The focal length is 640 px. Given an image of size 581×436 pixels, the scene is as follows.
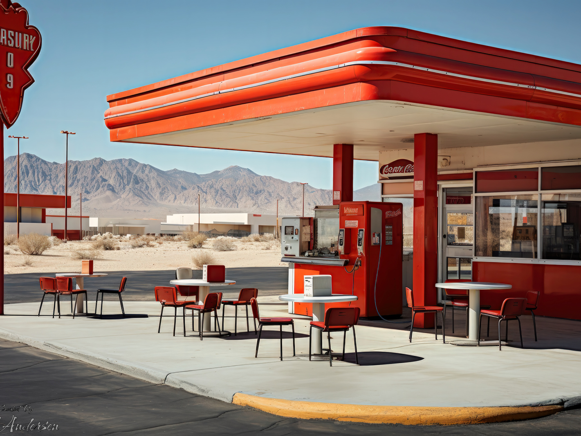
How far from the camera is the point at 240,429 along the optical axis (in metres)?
5.64

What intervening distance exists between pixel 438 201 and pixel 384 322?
416cm

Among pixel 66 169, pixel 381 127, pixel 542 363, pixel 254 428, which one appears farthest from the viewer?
pixel 66 169

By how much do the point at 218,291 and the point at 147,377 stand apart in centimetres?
1241

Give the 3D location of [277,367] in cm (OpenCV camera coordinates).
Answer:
(-17, 189, 816)

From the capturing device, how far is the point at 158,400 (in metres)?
6.66

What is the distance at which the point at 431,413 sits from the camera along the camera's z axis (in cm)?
597

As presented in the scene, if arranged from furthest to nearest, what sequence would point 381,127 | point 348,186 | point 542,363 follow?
1. point 348,186
2. point 381,127
3. point 542,363

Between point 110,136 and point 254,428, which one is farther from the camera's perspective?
point 110,136

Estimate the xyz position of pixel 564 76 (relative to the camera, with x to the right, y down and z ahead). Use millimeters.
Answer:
(4446, -2296, 10484)

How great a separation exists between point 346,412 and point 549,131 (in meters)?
7.80

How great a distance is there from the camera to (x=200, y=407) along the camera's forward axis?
21.1 ft

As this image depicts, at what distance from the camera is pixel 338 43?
9.13 m

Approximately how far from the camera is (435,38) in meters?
9.16

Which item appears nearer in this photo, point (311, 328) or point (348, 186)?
point (311, 328)

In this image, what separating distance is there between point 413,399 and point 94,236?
252 feet

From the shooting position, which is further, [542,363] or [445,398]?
[542,363]

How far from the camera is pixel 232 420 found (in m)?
5.94

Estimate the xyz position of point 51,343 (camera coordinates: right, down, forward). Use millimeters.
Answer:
(-3597, 1888, 9705)

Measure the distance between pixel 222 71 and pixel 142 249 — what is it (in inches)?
1768

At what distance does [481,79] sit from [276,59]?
10.2 feet

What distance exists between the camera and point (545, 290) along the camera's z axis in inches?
514

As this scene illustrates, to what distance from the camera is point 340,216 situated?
42.9 feet
